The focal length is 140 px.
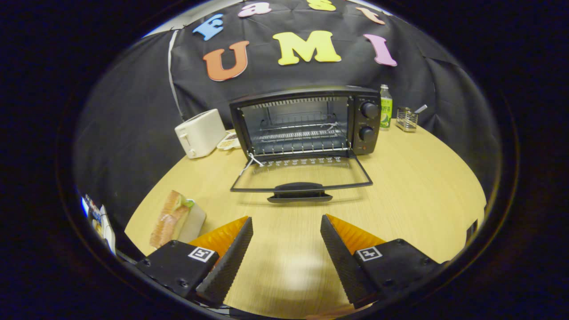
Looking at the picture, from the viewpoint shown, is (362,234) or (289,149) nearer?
(362,234)

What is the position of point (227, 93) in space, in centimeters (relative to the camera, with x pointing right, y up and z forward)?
(-35.8, 45.9, 69.0)

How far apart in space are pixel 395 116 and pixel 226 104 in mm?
1057

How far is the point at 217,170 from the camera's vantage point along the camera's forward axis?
390mm

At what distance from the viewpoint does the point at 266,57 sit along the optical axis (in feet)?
1.89

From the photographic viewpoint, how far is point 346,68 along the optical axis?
0.57m

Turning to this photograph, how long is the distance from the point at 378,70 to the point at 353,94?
672 mm

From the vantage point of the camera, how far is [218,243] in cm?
8.3

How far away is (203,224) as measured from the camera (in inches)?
8.58

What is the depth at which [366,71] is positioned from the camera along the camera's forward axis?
1.827 feet

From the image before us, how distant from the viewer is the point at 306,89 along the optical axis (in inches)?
9.94

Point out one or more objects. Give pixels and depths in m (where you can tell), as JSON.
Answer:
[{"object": "counter", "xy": [422, 191]}, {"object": "control panel", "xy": [367, 122], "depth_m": 0.280}]

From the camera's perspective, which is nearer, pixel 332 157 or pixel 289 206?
pixel 289 206

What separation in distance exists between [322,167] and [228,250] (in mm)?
307

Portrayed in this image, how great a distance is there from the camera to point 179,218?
0.469ft

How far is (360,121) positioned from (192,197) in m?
0.46

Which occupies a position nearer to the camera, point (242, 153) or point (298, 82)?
point (242, 153)

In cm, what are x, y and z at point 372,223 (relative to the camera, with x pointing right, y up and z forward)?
(13.7, -11.6, 18.2)
